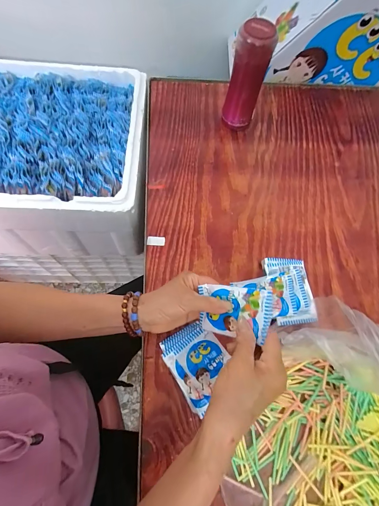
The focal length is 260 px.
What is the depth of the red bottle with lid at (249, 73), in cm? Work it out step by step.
Edges: (264, 19), (227, 125)
Physical span ≈ 22.3 cm
Apparent span = √((264 - 227)² + (125 - 19)²) = 112 px
Depth = focal length × physical span / apparent span = 260 × 22.3 / 112 = 51.8 cm
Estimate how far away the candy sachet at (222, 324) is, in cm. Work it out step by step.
Edges: (200, 315), (272, 315)
Physical span ≈ 9.3 cm
Apparent span = 272 - 200 = 72 px
Depth = focal length × physical span / apparent span = 260 × 9.3 / 72 = 33.6 cm
